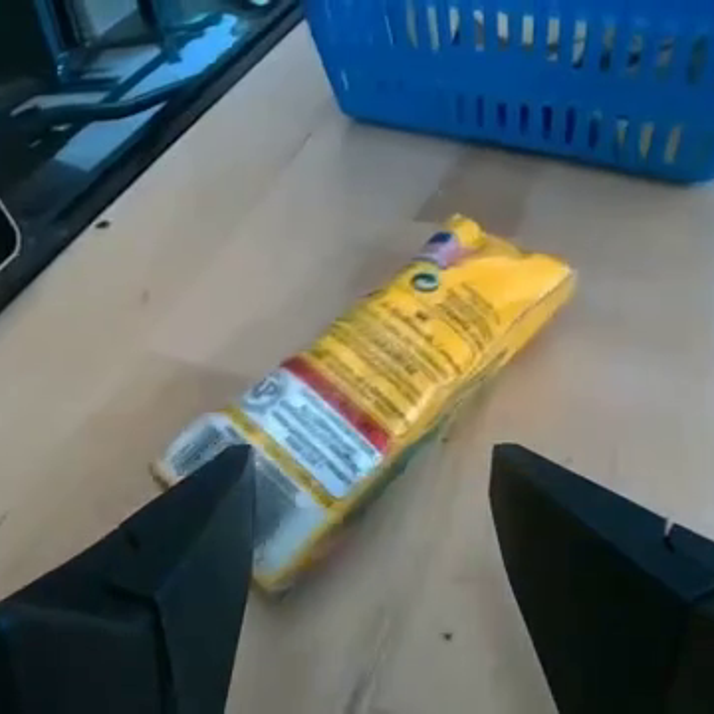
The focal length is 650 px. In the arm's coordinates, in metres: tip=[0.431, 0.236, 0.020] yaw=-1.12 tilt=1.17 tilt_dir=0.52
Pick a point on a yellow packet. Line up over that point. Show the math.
Yellow packet: pixel (361, 387)
Where the gripper would land: (399, 546)
Gap right in the picture ≈ -0.003 m
Gap up in the picture ≈ 0.021 m
Picture right, in the arm's axes = (cos(yaw), sin(yaw)) = (cos(-1.12), sin(-1.12)) = (0.436, -0.900)
Picture up, in the arm's axes = (-sin(yaw), cos(yaw)) = (0.900, 0.436)
Move = gap right · picture right + gap up · picture up = -0.003 · (0.436, -0.900) + 0.021 · (0.900, 0.436) = (0.018, 0.012) m
Goal = tip + move = (0.431, 0.236) + (0.018, 0.012) = (0.449, 0.248) m
Length of the move = √(0.018² + 0.012²) = 0.022 m
Lined up before the move (within 0.02 m)? 0.022 ≥ 0.02, so no
